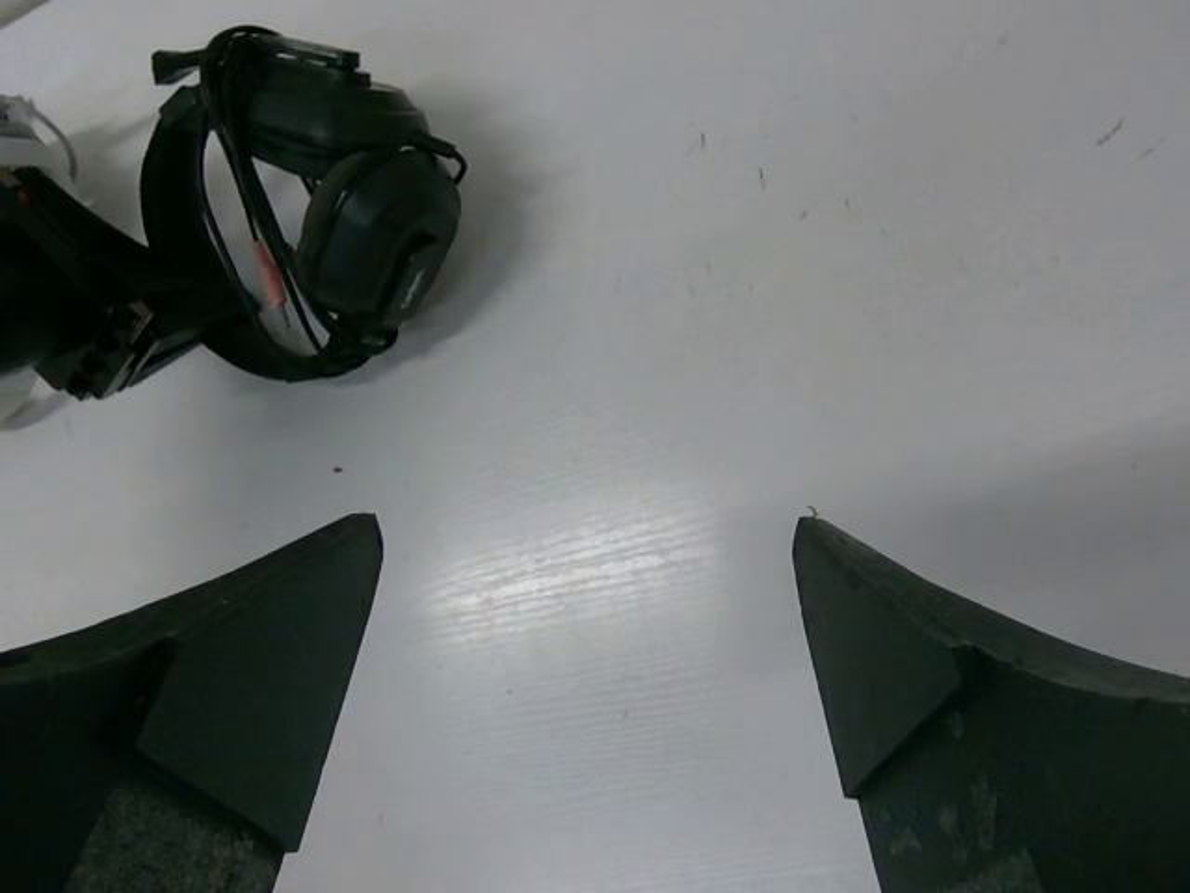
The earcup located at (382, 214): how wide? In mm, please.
63mm
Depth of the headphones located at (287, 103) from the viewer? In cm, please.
32.6cm
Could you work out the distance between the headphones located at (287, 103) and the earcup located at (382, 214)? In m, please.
0.068m
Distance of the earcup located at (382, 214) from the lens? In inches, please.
12.7in
